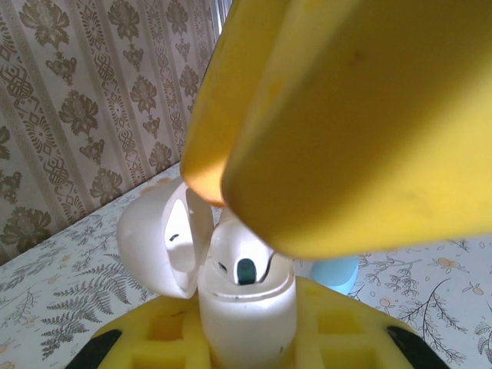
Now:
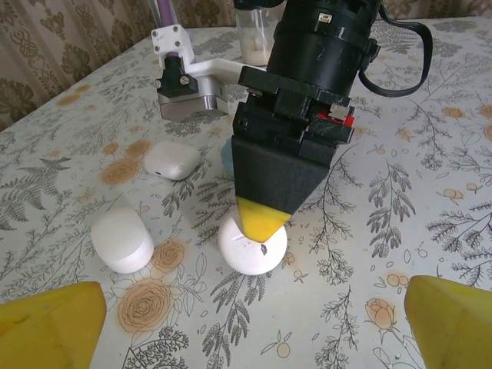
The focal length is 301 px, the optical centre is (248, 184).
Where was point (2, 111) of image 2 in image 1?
[95, 196]
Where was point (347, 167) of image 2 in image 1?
[443, 304]
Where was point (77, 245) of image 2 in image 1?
hidden
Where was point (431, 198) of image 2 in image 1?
out of view
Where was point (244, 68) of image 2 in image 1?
moved
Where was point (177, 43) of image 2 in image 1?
moved
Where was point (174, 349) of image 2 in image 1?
out of view
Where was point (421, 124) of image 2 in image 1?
out of view
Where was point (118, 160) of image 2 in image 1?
hidden
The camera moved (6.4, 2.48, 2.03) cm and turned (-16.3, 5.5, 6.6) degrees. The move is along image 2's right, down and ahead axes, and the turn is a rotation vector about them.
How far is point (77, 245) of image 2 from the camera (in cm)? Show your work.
Match in image 1: hidden, so can't triangulate
Estimated depth: about 26.7 cm
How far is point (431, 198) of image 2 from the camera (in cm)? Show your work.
Match in image 1: out of view, so can't triangulate
Estimated depth: about 24.6 cm
